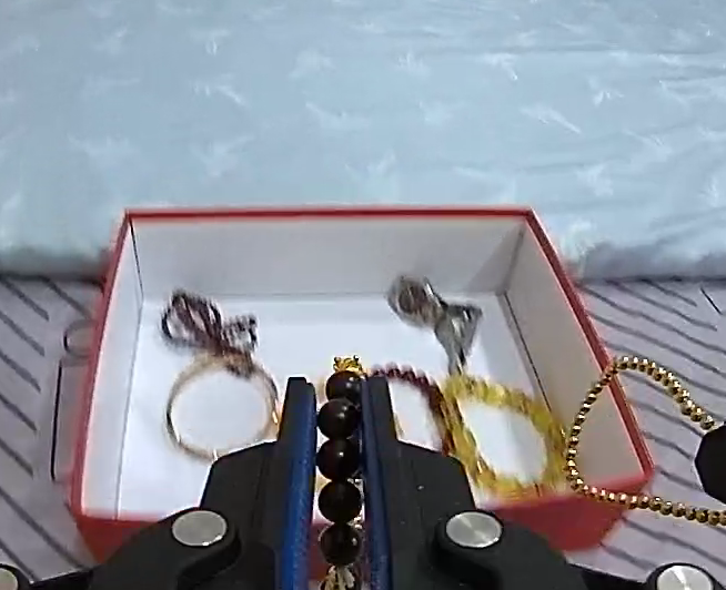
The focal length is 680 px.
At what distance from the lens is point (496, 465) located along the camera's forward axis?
0.327 meters

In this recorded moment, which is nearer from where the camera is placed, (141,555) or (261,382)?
(141,555)

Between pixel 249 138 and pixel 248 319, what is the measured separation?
5.95 inches

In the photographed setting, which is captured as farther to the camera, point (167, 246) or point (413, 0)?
point (413, 0)

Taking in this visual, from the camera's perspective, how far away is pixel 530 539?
0.081 m

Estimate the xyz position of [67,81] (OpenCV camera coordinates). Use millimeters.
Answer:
(-234, -165, 483)

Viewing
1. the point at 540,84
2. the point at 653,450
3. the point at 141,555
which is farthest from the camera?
the point at 540,84

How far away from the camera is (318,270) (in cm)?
38.5

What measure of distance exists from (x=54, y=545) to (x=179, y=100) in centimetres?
33.5

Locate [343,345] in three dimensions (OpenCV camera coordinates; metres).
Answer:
(-0.011, 0.028, 0.375)

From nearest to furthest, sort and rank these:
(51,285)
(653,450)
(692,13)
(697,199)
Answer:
(653,450) → (51,285) → (697,199) → (692,13)

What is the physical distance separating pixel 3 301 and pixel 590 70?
541mm

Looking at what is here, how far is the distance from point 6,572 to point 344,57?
546mm

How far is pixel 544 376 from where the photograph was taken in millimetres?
364

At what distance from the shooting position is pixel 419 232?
0.378 meters

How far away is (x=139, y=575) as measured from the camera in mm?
72

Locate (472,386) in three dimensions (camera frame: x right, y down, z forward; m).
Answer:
(0.058, 0.049, 0.355)

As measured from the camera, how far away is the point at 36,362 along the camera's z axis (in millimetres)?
340

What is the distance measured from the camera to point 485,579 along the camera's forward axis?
7.5 cm

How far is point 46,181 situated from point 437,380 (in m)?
0.267

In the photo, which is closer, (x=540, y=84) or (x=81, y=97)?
(x=81, y=97)

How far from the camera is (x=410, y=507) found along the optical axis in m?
0.088

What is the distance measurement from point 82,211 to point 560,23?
56.4 centimetres
